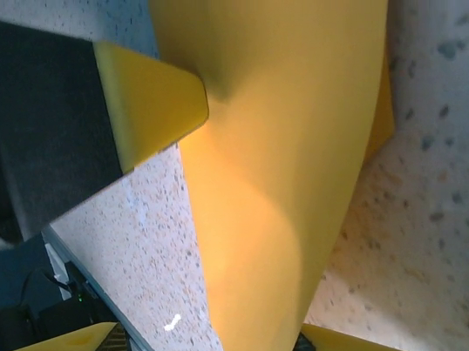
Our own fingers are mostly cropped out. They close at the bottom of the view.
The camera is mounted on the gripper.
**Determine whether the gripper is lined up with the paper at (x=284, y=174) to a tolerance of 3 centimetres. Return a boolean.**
False

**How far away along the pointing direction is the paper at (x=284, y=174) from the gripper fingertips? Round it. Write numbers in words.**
Three centimetres

